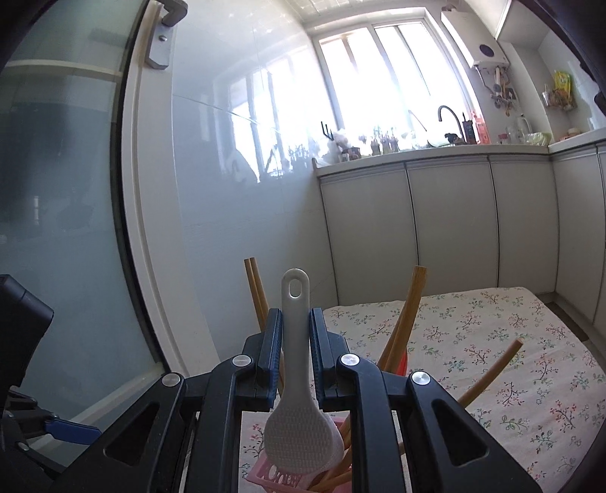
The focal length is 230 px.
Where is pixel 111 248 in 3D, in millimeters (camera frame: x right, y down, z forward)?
(-195, -9, 190)

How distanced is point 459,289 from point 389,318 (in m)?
0.63

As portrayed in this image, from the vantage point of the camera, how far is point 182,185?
400 millimetres

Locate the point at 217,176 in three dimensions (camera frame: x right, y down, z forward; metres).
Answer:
(-0.178, -0.180, 0.488)

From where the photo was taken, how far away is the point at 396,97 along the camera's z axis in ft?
4.26

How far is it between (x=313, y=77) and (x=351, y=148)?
0.57 m

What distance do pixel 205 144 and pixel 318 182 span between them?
66.5 centimetres

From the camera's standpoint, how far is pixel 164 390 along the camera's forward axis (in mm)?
61

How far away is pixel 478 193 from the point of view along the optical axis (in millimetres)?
725

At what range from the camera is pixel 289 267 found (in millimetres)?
744

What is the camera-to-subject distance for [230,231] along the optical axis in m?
0.52

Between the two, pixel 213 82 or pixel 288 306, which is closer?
pixel 288 306

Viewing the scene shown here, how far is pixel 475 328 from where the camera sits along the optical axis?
0.34 m

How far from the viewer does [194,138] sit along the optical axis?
42.3 cm

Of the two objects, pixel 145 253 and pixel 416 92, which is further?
pixel 416 92

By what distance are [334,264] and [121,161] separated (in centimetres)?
99.7

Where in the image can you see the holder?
[273,480]
